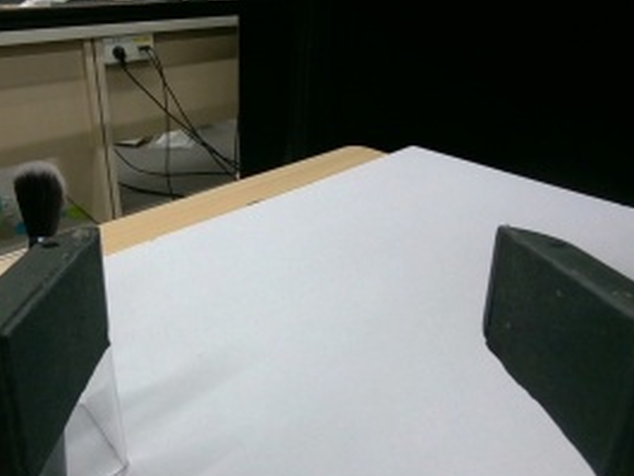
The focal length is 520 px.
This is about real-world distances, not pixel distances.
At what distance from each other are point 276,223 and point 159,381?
8.89 inches

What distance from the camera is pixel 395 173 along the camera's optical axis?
0.620 metres

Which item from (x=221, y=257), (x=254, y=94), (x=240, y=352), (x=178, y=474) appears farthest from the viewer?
(x=254, y=94)

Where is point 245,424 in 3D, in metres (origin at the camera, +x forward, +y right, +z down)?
(0.311, -0.044, 0.112)

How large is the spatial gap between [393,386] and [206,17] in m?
1.417

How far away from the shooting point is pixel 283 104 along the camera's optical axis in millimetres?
1528

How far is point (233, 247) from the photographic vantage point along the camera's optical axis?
49.9cm

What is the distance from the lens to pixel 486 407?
30.6 cm

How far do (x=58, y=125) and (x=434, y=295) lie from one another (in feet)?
4.060

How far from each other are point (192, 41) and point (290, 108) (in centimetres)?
42.9

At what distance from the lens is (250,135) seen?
5.096ft

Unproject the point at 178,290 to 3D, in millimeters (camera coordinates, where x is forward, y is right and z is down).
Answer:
(443, -121, 46)

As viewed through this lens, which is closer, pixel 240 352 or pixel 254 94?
pixel 240 352

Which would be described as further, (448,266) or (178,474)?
(448,266)

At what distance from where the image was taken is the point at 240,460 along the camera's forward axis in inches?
11.40

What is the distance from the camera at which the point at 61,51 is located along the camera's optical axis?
1247mm

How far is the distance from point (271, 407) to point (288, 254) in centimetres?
17.7

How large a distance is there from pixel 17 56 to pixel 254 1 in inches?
24.83

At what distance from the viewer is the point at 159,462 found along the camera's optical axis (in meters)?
0.293

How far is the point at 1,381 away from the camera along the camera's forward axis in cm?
6.2

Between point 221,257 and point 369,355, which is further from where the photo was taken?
point 221,257

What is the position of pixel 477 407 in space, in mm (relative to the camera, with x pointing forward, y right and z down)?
(307, 89, 95)

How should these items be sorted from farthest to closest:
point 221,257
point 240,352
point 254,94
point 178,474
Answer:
1. point 254,94
2. point 221,257
3. point 240,352
4. point 178,474
